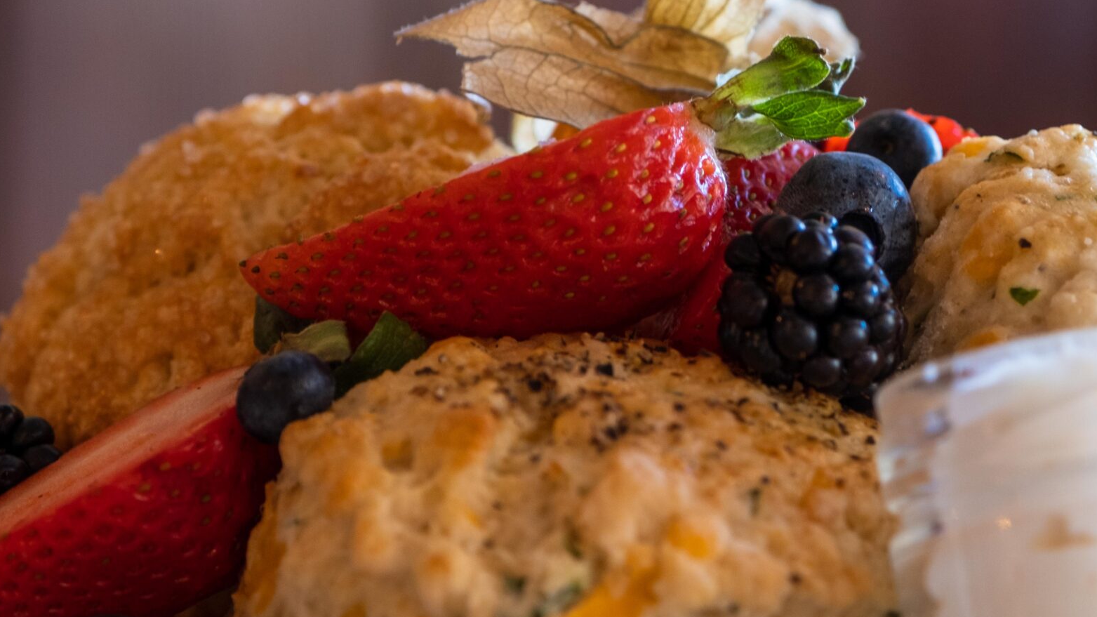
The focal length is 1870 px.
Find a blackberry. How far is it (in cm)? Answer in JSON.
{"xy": [810, 307], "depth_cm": 18.7}
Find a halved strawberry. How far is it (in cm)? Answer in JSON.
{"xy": [559, 220], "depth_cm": 19.7}
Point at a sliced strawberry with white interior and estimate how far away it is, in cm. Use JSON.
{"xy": [88, 535], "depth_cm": 18.4}
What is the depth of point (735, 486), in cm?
17.0
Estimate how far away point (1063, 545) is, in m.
0.155
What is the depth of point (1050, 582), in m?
0.154
